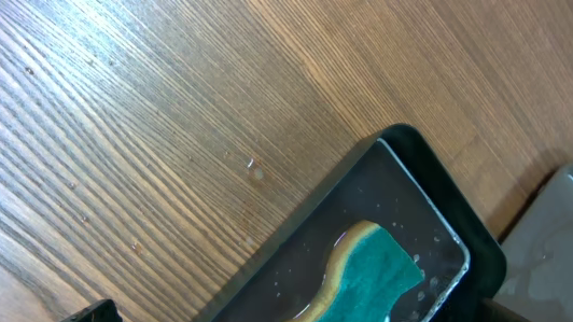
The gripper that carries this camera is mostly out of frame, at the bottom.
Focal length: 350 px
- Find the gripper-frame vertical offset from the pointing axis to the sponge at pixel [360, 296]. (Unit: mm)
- down by 116 mm
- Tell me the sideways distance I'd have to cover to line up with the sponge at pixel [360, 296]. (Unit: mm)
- right by 49 mm
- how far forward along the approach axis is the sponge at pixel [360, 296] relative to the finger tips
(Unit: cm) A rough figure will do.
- approximately 13 cm
